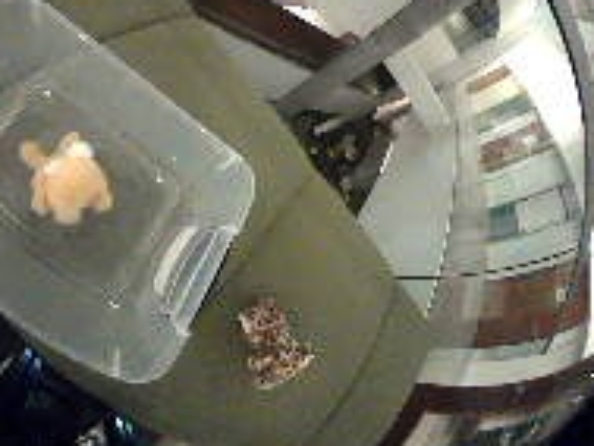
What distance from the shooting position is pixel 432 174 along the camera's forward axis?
3.702m

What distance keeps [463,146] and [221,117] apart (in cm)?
452.6

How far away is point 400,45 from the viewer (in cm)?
338.3

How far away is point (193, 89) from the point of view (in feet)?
1.411

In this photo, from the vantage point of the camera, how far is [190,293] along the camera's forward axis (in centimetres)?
26.4

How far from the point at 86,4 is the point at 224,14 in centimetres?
428.9

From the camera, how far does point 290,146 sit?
619 millimetres

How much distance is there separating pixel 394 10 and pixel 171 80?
4720mm

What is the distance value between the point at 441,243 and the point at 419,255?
0.298 m

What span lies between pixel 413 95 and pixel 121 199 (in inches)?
209.84

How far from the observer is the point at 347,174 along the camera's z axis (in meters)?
5.963

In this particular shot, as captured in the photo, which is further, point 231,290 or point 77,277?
point 231,290

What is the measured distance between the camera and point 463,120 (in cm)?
400.2

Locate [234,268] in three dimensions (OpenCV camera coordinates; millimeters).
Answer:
(-126, 100, 501)

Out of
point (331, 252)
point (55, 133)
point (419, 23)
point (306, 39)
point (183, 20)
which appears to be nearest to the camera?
point (55, 133)

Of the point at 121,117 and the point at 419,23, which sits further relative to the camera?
the point at 419,23

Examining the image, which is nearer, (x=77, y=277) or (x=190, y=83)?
(x=77, y=277)

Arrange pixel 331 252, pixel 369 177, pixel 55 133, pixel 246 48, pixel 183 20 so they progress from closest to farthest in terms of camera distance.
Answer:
pixel 55 133
pixel 183 20
pixel 331 252
pixel 246 48
pixel 369 177

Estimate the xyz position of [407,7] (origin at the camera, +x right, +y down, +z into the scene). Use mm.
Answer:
(2168, -3373, 2739)

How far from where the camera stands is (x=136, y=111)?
0.248 m

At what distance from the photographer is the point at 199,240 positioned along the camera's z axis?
0.304m

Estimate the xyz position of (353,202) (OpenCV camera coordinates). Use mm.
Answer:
(1243, -401, 5278)

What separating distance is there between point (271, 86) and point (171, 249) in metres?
5.769
